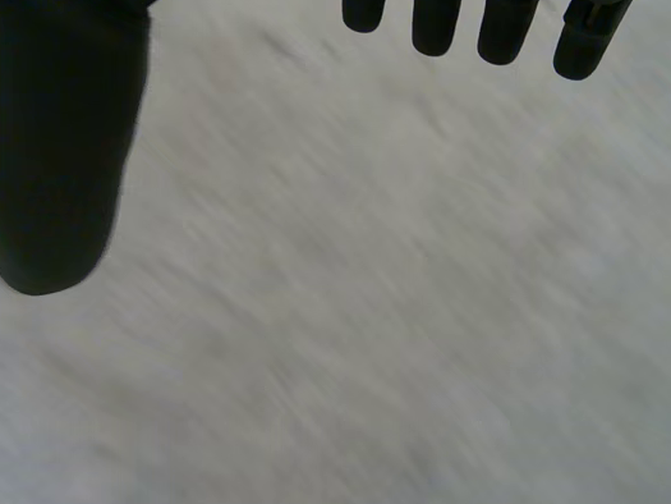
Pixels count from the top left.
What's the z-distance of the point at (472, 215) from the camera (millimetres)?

Its depth is about 576 millimetres.

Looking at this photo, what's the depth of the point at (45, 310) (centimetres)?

51.9 centimetres from the camera.

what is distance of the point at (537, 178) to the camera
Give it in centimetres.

It's roughly 58.7 centimetres from the lens.

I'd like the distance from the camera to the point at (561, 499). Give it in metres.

I'd estimate 0.578 metres.

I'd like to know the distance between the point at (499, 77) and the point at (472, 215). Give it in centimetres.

It comes to 16.9 centimetres.

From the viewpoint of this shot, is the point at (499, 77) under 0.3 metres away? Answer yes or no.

No

